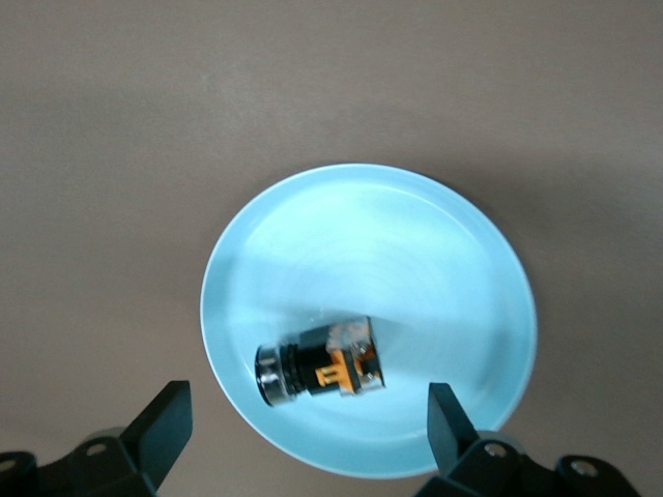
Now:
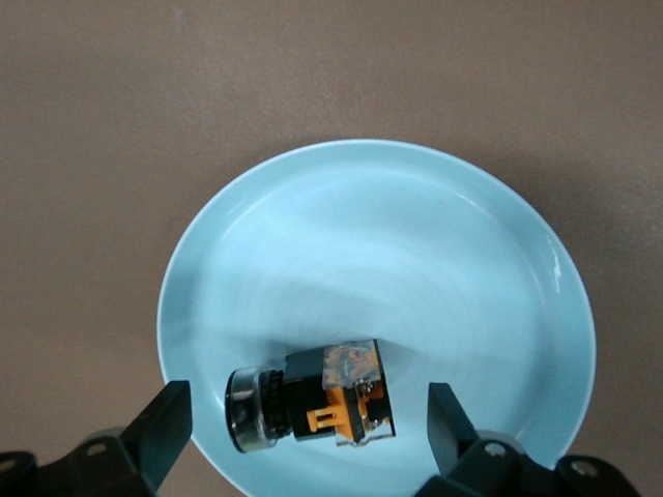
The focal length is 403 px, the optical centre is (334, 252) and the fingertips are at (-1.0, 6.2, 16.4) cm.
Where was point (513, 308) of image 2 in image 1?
[474, 287]
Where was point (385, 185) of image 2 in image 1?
[369, 197]
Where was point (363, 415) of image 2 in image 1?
[358, 371]
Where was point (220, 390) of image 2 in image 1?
[250, 359]
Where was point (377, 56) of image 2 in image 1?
[355, 100]
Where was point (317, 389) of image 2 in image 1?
[323, 354]
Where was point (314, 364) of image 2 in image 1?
[321, 338]
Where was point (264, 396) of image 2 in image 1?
[284, 362]
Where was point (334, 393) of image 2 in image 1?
[335, 355]
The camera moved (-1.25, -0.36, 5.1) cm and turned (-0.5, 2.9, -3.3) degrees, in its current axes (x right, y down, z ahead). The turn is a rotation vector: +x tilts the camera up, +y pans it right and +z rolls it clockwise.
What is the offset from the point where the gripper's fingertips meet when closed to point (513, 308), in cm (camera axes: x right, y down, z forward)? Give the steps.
Match in image 1: (474, 287)
Lens distortion: small
Corrected for the turn = (474, 287) rotated by (0.5, -2.9, 3.3) degrees = (449, 290)
Disparity in x = 449 - 513 = -64 px
Pixels from centre = 449 - 334 = 115 px
Depth = (focal length * move right - pixels from centre * move ahead) / disparity = (403 * (-1.25) - 115 * 5.1) / (-64) = (-503.75 - 586.5) / (-64) = -1090.25 / (-64) = 17.0 cm
Right of the camera = (x - centre x) * depth / focal length = (513 - 334) * 17.0 / 403 = 7.6 cm
Down from the camera = (y - centre y) * depth / focal length = (308 - 252) * 17.0 / 403 = 2.4 cm
From the fingertips = (right, down, depth) - fingertips = (7.6, 2.4, 17.0) - (-1.0, 6.2, 16.4) = (8.6, -3.8, 0.6) cm
Would closing now pinch that exact spot? no
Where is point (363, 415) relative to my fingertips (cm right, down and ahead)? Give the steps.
Match in image 1: (358, 371)
Lens distortion: small
Corrected for the turn = (358, 371) rotated by (0.5, -2.9, 3.3) degrees = (331, 368)
Disparity in y = 368 - 415 = -47 px
Pixels from centre = 368 - 252 = 116 px
Depth = (focal length * move down - pixels from centre * move ahead) / disparity = (403 * (-0.36) - 116 * 5.1) / (-47) = (-145.08 - 591.6) / (-47) = -736.68 / (-47) = 15.7 cm
Right of the camera = (x - centre x) * depth / focal length = (363 - 334) * 15.7 / 403 = 1.1 cm
Down from the camera = (y - centre y) * depth / focal length = (415 - 252) * 15.7 / 403 = 6.4 cm
From the fingertips = (right, down, depth) - fingertips = (1.1, 6.4, 15.7) - (-1.0, 6.2, 16.4) = (2.1, 0.2, -0.7) cm
Would closing now pinch that exact spot? maybe
